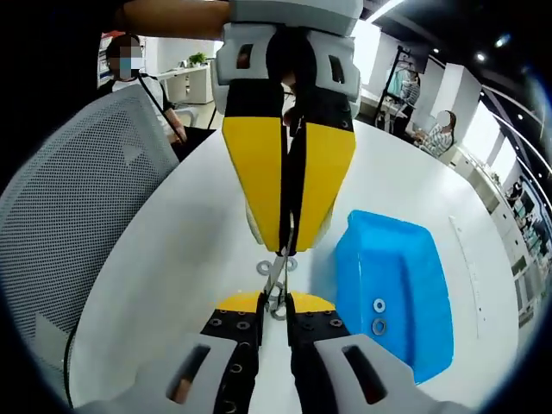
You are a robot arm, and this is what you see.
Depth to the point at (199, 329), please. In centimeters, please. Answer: About 11.9 centimetres
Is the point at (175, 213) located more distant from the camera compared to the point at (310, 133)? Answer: Yes
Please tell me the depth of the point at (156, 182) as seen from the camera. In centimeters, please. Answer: About 23.7 centimetres
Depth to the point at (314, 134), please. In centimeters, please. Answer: About 6.0 centimetres
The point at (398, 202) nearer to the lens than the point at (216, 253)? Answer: No
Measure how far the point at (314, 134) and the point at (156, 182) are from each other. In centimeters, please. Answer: About 26.8 centimetres
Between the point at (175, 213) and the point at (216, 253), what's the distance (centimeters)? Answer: About 7.7 centimetres
